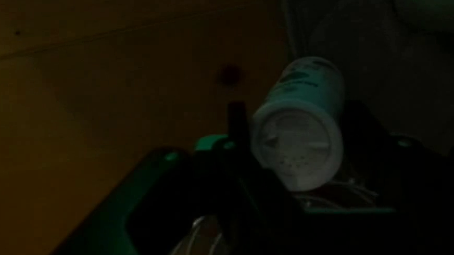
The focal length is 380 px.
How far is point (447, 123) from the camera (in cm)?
24.8
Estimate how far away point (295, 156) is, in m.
0.152
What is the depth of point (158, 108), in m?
0.253
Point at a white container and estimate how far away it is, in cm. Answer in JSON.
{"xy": [295, 135], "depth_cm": 15.1}
